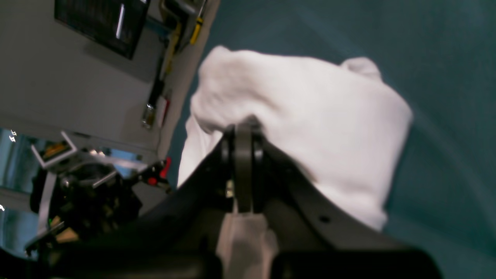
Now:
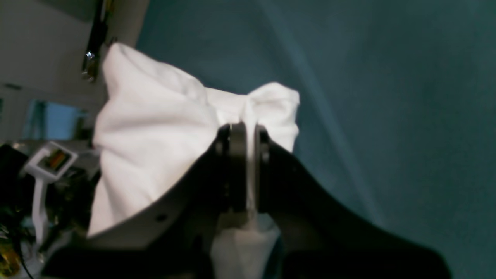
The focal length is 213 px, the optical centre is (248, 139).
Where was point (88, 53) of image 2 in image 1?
[148, 106]
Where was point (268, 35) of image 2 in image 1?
[314, 53]
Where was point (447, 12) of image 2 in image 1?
out of view
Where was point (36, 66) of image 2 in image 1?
[106, 119]
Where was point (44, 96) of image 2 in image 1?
[109, 143]
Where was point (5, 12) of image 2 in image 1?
[89, 78]
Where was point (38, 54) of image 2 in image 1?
[109, 109]
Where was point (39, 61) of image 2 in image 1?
[109, 115]
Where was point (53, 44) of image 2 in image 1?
[121, 101]
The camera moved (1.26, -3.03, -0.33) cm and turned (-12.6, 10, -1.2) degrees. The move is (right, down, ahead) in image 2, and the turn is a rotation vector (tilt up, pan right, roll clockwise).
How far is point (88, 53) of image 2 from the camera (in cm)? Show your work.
Same point in image 1: (148, 106)
Lens distortion: small
Without the rotation = (148, 106) rotated by (12.6, -10, 1.2) degrees = (90, 46)
Parallax in y = 46 - 53 = -7 px, too small to triangulate
Depth ≈ 98.4 cm
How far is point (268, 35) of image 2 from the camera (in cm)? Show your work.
Same point in image 1: (314, 53)
Lens distortion: small
Without the rotation = (314, 53) rotated by (12.6, -10, 1.2) degrees = (283, -2)
Parallax in y = -2 - 35 = -37 px
Pixels from centre = -2 - 139 = -141 px
Depth = (focal length * move down - pixels from centre * move ahead) / parallax = (213 * (-3.03) - (-141) * (-0.33)) / (-37) = (-645.39 - 46.53) / (-37) = -691.92 / (-37) = 18.7 cm
